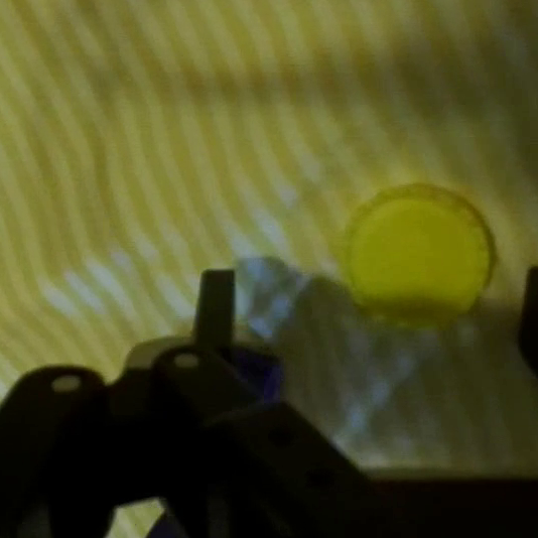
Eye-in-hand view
> the yellow chip, width
Approximately 0.031 m.
